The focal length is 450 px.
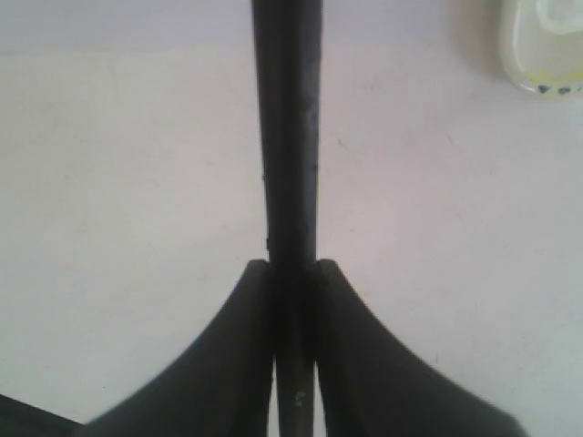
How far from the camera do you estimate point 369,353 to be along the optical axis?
0.248 ft

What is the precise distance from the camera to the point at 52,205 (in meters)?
0.16

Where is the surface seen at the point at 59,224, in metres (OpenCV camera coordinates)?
(-0.086, 0.009, 0.169)

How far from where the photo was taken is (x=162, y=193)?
0.17 meters

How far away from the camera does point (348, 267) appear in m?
0.20

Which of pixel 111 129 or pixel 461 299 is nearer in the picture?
pixel 111 129

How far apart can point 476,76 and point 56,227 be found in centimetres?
16.1

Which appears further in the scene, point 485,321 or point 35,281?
point 485,321

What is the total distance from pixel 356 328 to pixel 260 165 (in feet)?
0.30

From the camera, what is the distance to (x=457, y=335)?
252 mm

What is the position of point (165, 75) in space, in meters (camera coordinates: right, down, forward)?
(-0.039, -0.038, 0.139)

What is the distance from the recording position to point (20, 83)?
0.14m

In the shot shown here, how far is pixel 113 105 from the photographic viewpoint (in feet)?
0.47

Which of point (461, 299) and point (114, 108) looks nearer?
point (114, 108)

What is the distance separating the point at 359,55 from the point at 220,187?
0.221ft

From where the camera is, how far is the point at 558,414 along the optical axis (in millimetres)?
339

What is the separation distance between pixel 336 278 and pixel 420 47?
8.4 centimetres
